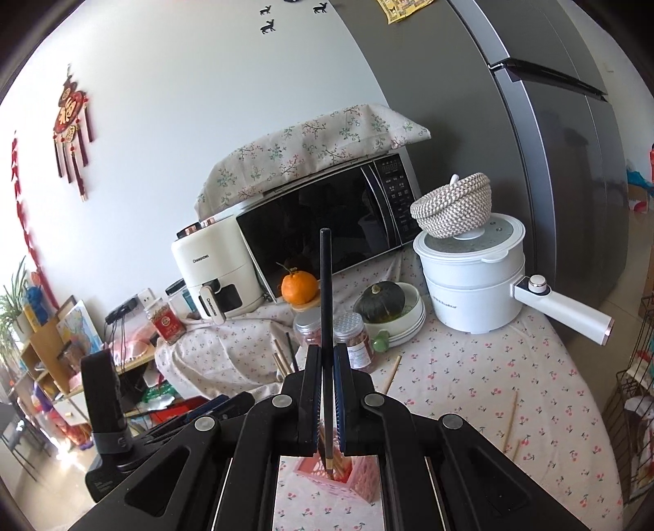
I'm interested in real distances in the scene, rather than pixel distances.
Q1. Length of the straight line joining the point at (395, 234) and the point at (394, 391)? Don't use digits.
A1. forty centimetres

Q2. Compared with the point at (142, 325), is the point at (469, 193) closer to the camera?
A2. yep

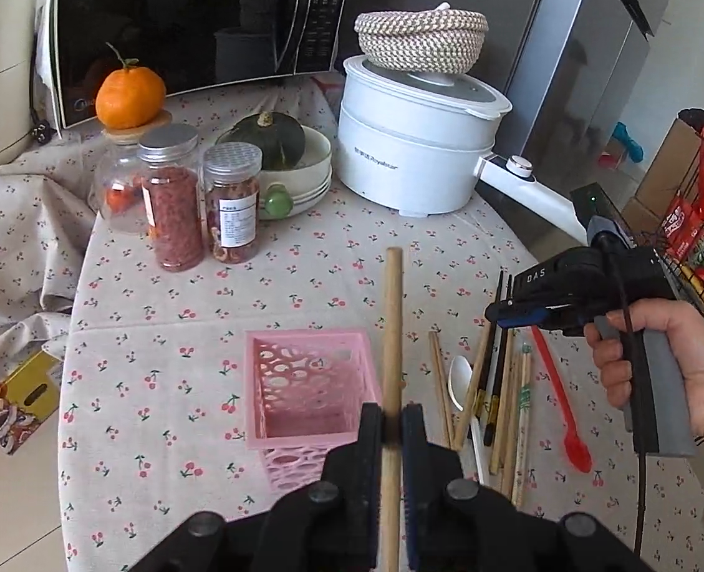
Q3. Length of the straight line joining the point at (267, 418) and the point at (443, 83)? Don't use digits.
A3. forty-five centimetres

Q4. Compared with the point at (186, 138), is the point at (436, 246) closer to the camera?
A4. nope

